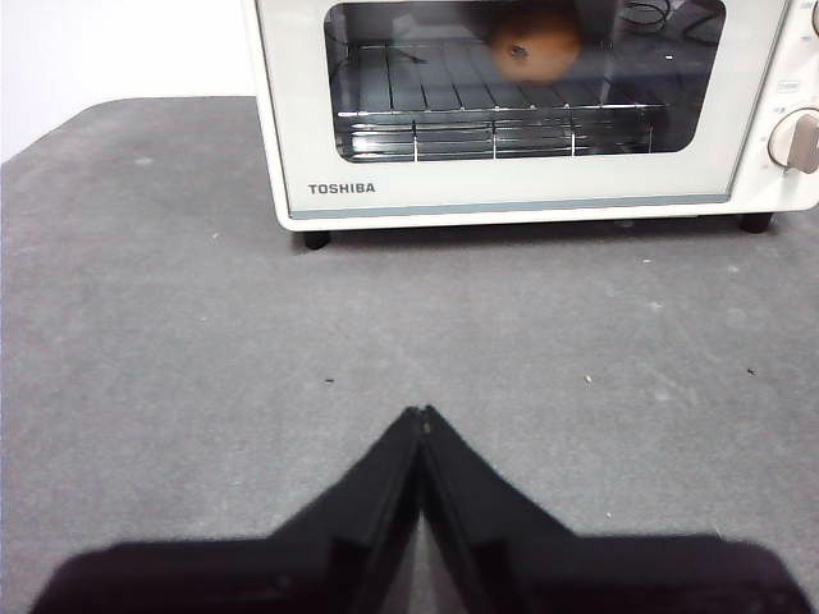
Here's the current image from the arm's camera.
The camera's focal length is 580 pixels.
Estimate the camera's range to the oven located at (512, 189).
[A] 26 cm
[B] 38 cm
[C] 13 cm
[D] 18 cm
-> B
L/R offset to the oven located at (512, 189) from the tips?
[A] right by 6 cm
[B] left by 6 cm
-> A
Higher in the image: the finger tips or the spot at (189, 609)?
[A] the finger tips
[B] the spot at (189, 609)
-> A
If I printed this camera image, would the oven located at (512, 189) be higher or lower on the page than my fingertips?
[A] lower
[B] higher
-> B
